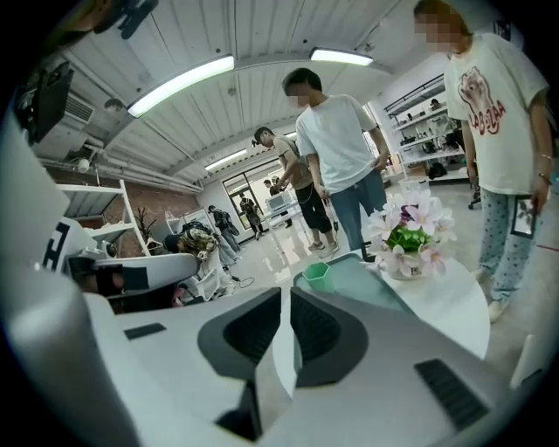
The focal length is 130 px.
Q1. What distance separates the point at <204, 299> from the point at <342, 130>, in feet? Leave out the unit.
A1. 6.1

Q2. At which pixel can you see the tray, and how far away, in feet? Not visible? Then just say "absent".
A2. <372, 281>, 0.9 feet

